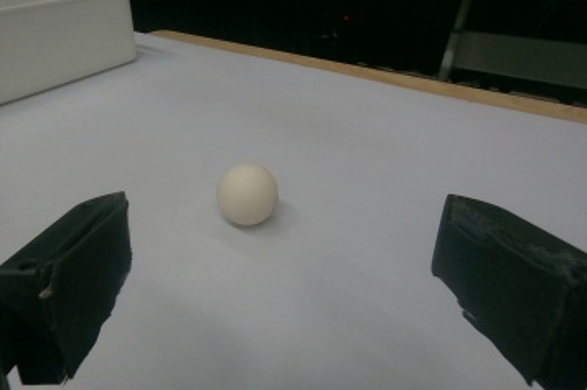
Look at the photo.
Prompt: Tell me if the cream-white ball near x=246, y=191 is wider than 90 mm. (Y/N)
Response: N

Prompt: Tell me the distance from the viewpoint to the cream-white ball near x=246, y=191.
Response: roughly 21.6 cm

